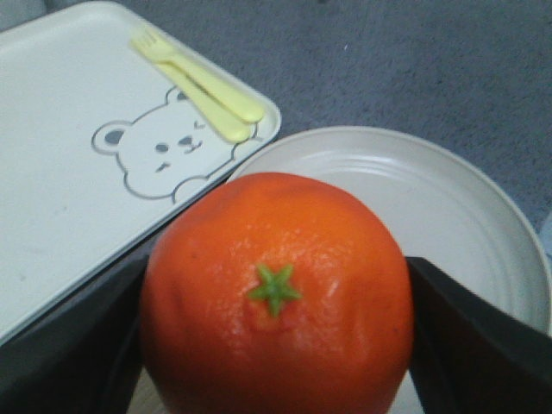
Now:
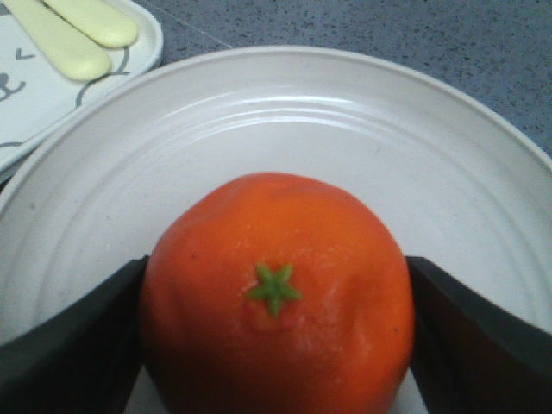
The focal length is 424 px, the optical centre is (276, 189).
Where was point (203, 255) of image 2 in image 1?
moved
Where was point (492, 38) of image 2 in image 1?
[490, 122]
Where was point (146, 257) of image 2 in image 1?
on the gripper
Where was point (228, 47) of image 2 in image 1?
[316, 124]
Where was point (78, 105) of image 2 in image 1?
[232, 157]
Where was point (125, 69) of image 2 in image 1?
[257, 136]
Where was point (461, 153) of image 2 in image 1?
[460, 195]
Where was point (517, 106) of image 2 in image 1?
[502, 168]
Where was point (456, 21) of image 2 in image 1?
[465, 110]
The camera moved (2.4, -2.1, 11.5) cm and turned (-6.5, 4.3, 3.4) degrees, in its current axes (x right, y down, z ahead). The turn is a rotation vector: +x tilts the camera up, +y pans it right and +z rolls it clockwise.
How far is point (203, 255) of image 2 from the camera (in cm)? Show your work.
Same point in image 1: it moved, so can't triangulate
Estimated depth ~ 8.7 cm
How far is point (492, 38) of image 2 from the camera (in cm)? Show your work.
Same point in image 1: (490, 122)
Lens distortion: small
Corrected for the turn = (490, 122) rotated by (6.5, -4.3, -3.4) degrees = (451, 63)
Shift in x = 451 - 492 = -41 px
Pixels from centre = 451 - 276 = 175 px
Depth = (focal length * move right - pixels from centre * move ahead) / shift = (424 * 2.4 - 175 * 11.5) / (-41) = (1017.6 - 2012.5) / (-41) = -994.9 / (-41) = 24.3 cm
